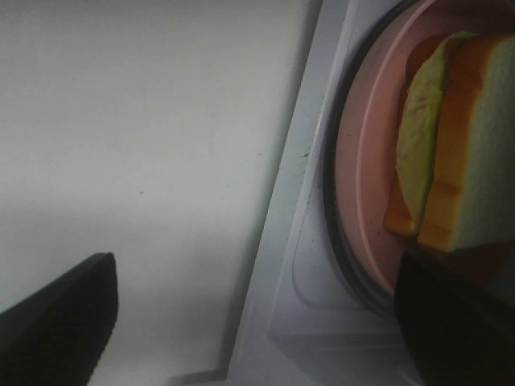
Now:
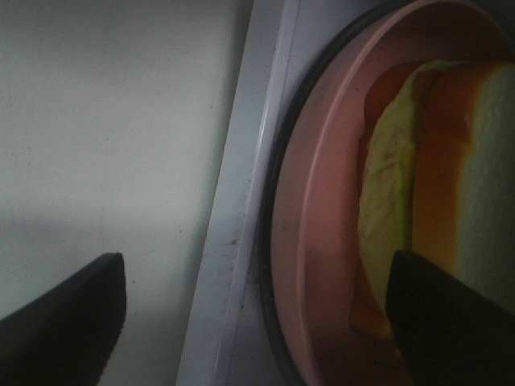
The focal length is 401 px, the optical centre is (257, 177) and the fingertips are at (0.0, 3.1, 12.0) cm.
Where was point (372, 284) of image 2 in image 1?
[403, 191]
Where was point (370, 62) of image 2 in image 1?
[413, 32]
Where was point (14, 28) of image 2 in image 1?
out of view
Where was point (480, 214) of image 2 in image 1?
[487, 141]
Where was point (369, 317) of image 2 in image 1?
[398, 220]
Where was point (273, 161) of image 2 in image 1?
[337, 103]
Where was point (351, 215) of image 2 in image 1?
[391, 142]
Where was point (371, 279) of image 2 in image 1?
[403, 188]
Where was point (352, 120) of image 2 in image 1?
[397, 74]
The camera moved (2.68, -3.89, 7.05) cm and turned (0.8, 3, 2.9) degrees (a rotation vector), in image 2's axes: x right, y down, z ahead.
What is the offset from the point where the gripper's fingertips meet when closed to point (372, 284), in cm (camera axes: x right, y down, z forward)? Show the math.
Same point in image 1: (403, 191)
Lens distortion: small
Corrected for the turn = (403, 191) rotated by (-0.8, -3, -2.9) degrees = (380, 190)
Shift in y = 190 - 284 = -94 px
Pixels from centre = 190 - 177 = 13 px
Depth = (focal length × move down - pixels from centre × move ahead) / shift = (401 × (-3.89) - 13 × 7.05) / (-94) = (-1559.89 - 91.65) / (-94) = -1651.54 / (-94) = 17.6 cm
Right of the camera = (x - centre x) × depth / focal length = (372 - 257) × 17.6 / 401 = 5.0 cm
Down from the camera = (y - centre y) × depth / focal length = (284 - 177) × 17.6 / 401 = 4.7 cm
Offset = (right, down, depth) - fingertips = (5.0, 4.7, 17.6) - (0.0, 3.1, 12.0) = (5.0, 1.6, 5.6) cm
Between the fingers? no
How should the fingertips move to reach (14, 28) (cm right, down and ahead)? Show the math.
Same point in image 1: out of view, so can't triangulate
Depth by eye ≈ 15.9 cm
Right of the camera ≈ -9.5 cm
Down from the camera ≈ -5.8 cm
Offset = (right, down, depth) - fingertips = (-9.5, -5.8, 15.9) - (0.0, 3.1, 12.0) = (-9.5, -8.9, 3.9) cm
Between the fingers? no
